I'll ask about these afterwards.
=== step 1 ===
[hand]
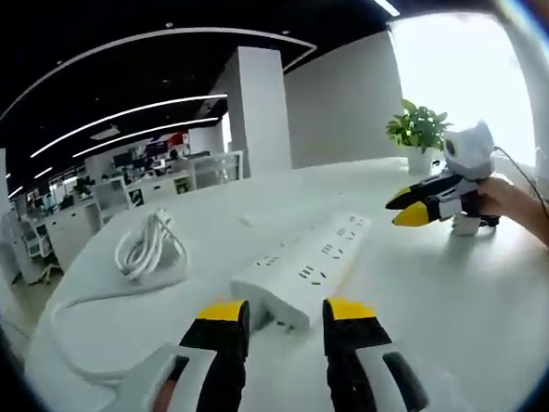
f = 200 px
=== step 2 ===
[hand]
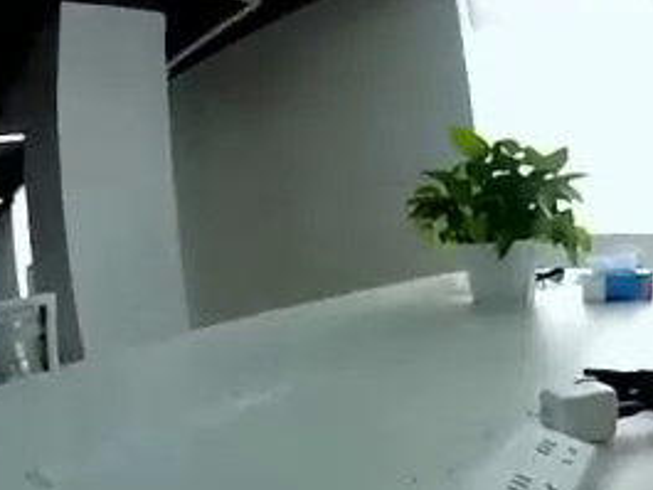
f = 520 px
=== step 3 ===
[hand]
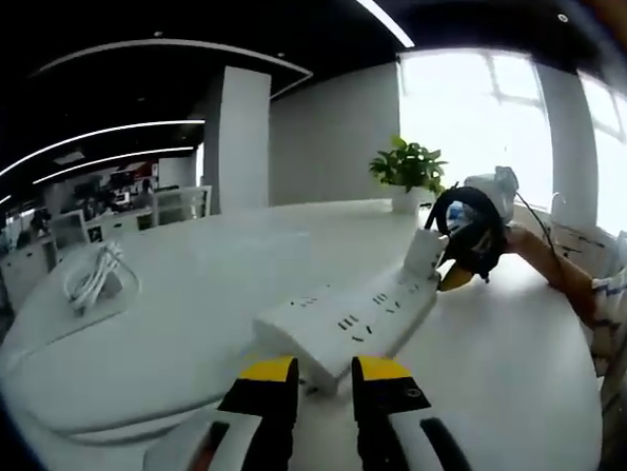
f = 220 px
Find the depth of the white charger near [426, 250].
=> 21.3 cm, roughly.
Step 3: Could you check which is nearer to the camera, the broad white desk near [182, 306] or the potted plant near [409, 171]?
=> That would be the broad white desk.
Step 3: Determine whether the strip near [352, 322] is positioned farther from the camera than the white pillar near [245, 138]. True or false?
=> False.
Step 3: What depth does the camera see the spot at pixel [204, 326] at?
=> That's 18.0 cm.
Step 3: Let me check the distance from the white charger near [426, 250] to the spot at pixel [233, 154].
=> approx 276.7 cm
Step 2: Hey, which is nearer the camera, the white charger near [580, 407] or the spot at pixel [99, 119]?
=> The white charger near [580, 407] sits closer.
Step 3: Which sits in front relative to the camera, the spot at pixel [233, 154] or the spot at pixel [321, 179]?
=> The closer one is the spot at pixel [233, 154].
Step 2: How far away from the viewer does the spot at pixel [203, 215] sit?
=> Roughly 373.4 cm.
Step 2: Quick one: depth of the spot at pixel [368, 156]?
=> It's roughly 283.2 cm from the lens.
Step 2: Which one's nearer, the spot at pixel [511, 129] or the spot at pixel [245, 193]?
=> The closer one is the spot at pixel [511, 129].
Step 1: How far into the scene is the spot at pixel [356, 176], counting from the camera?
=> About 71.9 cm.
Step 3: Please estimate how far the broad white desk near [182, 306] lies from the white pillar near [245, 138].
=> I get 283.2 cm.
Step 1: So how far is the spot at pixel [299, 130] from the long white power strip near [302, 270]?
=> Roughly 362.9 cm.
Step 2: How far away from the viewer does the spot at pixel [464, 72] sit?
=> Estimated at 246.0 cm.
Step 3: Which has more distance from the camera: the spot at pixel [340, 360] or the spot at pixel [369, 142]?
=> The spot at pixel [369, 142] is farther.
